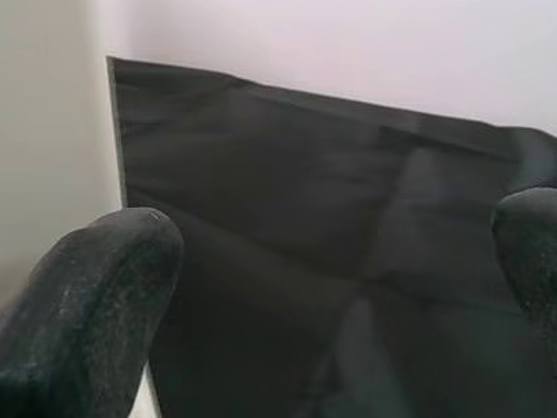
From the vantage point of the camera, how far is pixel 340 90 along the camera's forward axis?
22.52 inches

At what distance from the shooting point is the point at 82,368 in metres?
0.064

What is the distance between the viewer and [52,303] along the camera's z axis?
6.4 centimetres

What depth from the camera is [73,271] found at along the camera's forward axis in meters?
0.070

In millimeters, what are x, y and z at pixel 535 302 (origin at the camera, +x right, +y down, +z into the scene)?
(41, 15, 88)

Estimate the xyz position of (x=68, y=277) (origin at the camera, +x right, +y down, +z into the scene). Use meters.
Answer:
(-0.025, 0.008, 0.068)

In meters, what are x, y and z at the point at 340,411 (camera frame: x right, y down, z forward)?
(0.023, 0.073, 0.204)

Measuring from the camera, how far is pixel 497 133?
475 millimetres

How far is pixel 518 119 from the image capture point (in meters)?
0.485

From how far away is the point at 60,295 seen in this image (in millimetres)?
66

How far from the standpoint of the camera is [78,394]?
64mm

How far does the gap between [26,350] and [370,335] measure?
0.207 m

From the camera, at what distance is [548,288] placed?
3.26 inches
